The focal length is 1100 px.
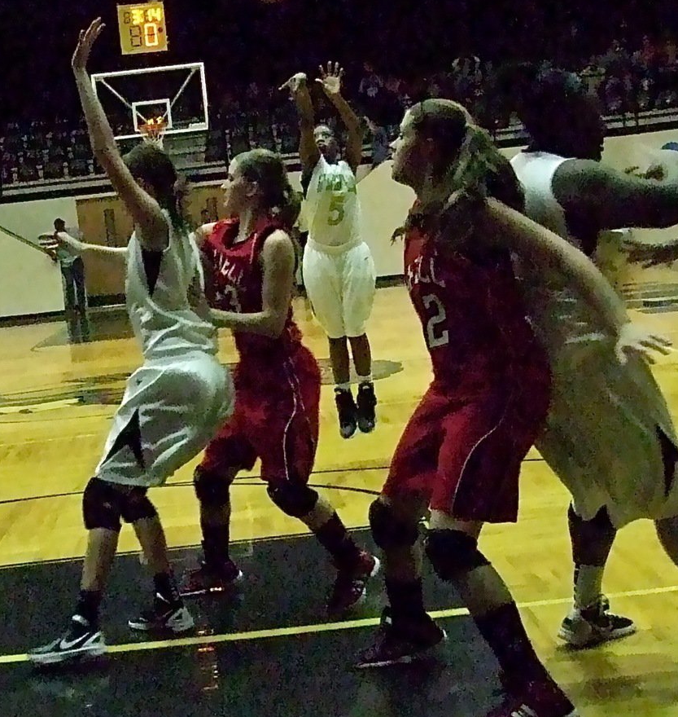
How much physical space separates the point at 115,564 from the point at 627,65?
1859 centimetres

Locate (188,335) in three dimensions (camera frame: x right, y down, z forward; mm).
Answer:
(-502, -77, 3659)

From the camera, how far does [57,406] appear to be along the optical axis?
8.85 meters

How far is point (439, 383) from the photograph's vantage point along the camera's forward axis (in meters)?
2.97

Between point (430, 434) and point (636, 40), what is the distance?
20.1 m

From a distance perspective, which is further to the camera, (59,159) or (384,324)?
(59,159)

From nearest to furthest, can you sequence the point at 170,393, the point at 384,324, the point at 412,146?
1. the point at 412,146
2. the point at 170,393
3. the point at 384,324

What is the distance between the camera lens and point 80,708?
126 inches

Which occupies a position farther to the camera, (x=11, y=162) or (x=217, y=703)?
(x=11, y=162)

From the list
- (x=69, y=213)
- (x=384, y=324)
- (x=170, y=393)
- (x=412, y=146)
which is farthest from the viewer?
(x=69, y=213)

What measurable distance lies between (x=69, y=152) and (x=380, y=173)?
20.3 feet

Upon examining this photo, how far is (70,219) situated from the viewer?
19135 mm

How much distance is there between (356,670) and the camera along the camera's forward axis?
3.30 metres

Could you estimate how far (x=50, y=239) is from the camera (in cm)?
478

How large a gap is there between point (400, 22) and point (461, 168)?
19.2 metres

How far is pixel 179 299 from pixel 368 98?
17.7 metres

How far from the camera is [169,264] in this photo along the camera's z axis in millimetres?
3573

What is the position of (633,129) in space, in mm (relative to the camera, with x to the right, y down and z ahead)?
(5292, -4101, 19675)

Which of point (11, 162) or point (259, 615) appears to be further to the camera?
point (11, 162)

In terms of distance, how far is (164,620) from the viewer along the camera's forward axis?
3.76 meters

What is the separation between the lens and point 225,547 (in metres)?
4.21

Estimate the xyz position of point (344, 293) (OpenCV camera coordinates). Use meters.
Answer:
(0.04, -0.44, 7.38)

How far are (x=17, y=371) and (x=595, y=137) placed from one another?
31.0ft
